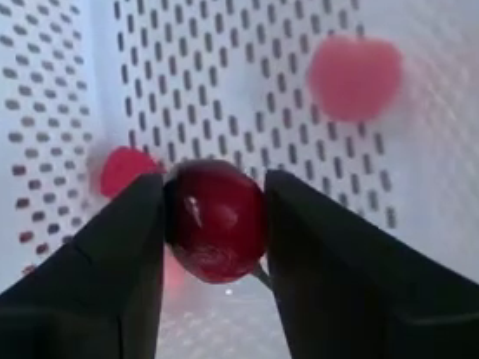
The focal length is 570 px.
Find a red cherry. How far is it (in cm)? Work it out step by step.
Pixel: (212, 195)
Edges: (216, 160), (216, 281)
Size in the image = 281 - 160 = 121 px
Real size: about 2.2 cm
Distance = focal length * real size / size in the image = 570 * 2.2 / 121 = 10.4 cm
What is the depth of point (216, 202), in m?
0.100
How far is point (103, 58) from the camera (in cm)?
24.9
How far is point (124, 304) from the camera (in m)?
0.061
